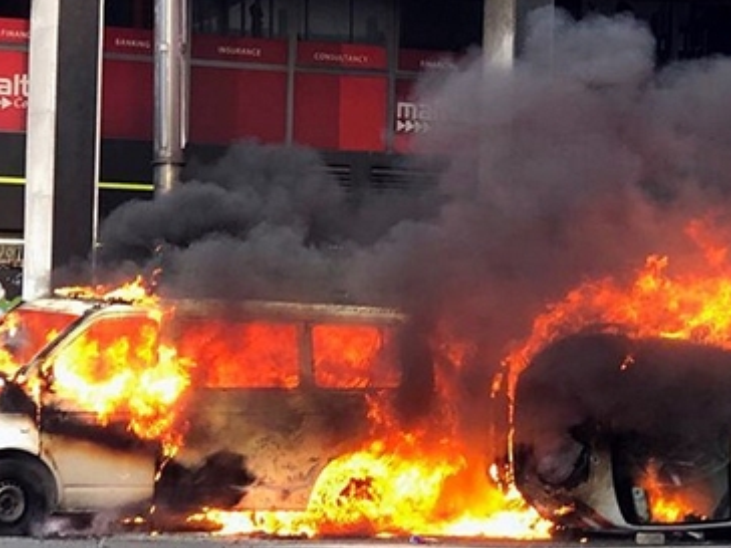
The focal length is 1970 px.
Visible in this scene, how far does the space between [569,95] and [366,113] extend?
733cm

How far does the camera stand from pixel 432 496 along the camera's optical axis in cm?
1431

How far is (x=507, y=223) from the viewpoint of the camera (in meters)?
14.5

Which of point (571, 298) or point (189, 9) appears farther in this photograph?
point (189, 9)

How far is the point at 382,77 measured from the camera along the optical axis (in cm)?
2226

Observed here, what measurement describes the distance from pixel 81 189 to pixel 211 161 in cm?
165

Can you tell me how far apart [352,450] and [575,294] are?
81.6 inches

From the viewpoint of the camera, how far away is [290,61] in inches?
860

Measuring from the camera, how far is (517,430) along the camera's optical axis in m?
14.0

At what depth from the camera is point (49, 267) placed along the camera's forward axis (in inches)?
752

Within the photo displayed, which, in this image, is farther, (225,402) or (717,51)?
(717,51)

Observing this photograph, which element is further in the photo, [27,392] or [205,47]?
[205,47]

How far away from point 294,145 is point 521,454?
7.63 m

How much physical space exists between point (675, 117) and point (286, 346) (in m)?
3.54

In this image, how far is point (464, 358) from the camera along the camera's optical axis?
1430 centimetres

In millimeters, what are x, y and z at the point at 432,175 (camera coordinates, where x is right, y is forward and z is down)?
(530, 15529, -776)

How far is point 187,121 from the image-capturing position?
69.9ft

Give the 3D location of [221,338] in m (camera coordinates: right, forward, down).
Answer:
(-0.99, 13.73, 0.45)

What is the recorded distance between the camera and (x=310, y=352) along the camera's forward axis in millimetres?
13944

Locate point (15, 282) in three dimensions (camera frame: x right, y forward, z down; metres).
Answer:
(-3.68, 20.91, 0.08)

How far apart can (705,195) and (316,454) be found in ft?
11.7
